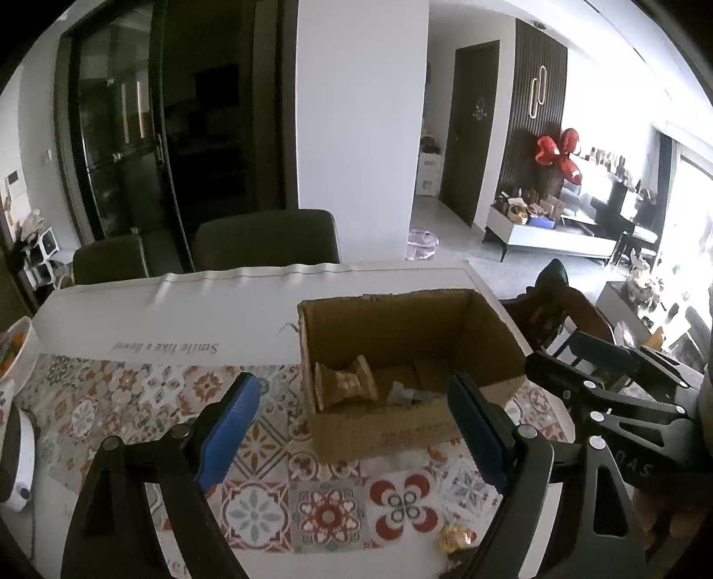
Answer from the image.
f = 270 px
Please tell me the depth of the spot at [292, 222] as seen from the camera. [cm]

The camera is 63.7 cm from the spot at [292, 222].

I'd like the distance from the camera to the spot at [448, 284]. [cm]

The spot at [448, 284] sits about 60.2 cm away.

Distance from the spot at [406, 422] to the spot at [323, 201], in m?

Close to 1.237 m.

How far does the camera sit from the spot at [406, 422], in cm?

Depth: 23.3 cm.

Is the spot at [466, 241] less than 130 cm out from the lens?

no

